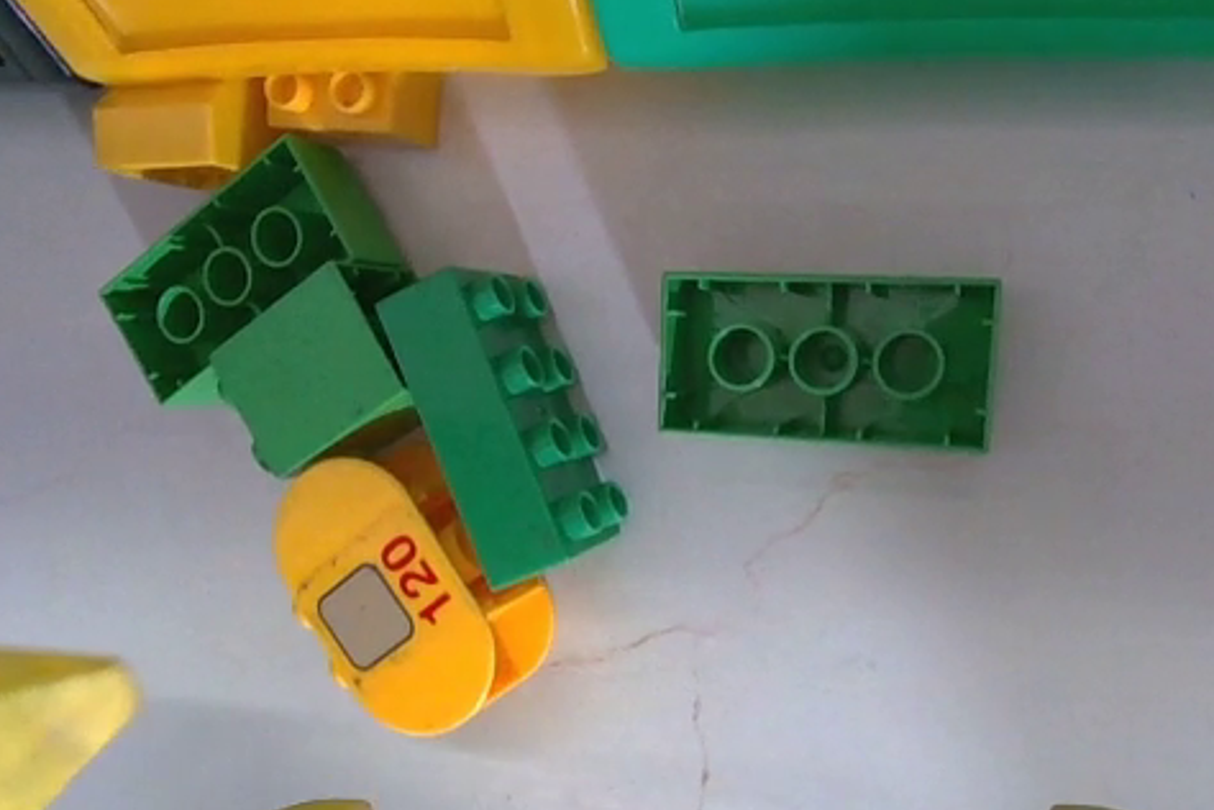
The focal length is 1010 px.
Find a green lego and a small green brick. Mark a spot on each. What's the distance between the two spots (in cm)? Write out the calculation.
Green lego: pixel (818, 357), depth ≈ 19.4 cm
Small green brick: pixel (295, 211), depth ≈ 21.8 cm
Gap across the image ≈ 11.6 cm
Depth gap = 21.8 - 19.4 = 2.4 cm
Distance = √(gap across the image² + depth gap²) = √(11.6² + 2.4²) = 11.8 cm
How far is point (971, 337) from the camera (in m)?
0.184
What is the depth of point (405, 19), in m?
0.188
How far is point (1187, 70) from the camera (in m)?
0.186
